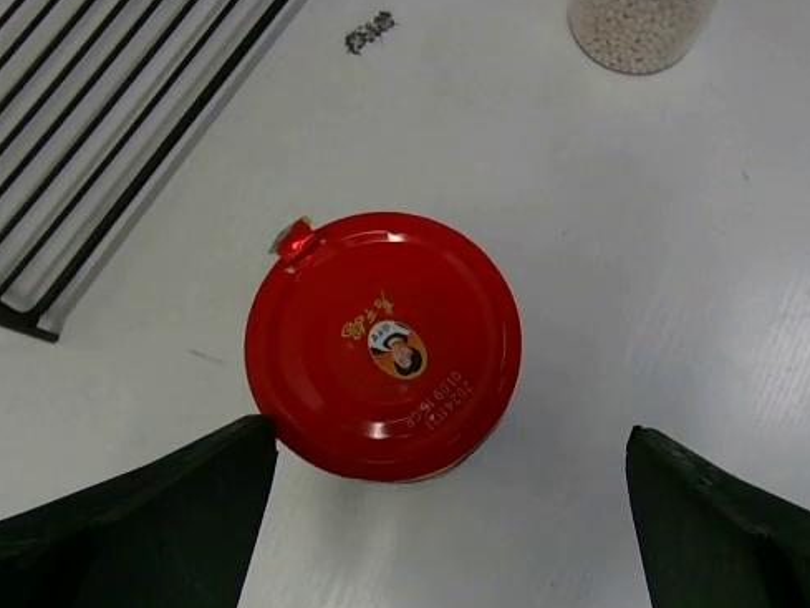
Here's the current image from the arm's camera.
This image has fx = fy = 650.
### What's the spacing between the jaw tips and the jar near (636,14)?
23 cm

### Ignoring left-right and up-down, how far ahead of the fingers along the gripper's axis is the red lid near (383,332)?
2 cm

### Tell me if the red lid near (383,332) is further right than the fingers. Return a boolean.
false

